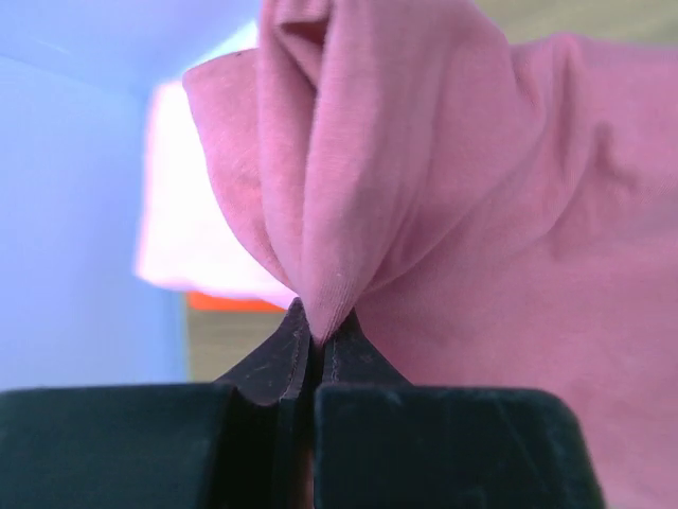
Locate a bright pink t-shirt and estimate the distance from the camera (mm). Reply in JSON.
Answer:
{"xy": [466, 244], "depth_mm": 194}

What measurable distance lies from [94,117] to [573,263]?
493mm

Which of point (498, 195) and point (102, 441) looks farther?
point (498, 195)

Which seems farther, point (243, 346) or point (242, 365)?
point (243, 346)

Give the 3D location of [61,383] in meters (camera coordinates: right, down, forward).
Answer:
(-0.276, 0.121, 0.404)

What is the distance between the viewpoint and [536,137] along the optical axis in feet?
0.631

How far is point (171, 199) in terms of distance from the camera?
39.1cm

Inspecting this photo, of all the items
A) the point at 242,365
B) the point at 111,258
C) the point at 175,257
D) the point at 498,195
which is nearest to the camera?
the point at 242,365

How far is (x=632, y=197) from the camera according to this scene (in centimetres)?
19.3

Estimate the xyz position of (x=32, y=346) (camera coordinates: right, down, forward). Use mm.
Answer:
(-294, 81, 390)

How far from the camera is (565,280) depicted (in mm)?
203

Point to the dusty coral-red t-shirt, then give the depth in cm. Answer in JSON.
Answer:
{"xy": [477, 212], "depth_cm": 18.8}

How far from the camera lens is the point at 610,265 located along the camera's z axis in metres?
0.198

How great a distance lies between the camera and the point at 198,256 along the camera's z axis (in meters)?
0.348

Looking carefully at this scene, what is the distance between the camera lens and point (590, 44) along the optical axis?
0.209m

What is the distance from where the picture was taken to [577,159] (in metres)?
0.199

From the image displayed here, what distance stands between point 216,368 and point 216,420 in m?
0.429

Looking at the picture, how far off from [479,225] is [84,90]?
1.531 ft

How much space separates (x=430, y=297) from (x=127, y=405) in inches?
6.88
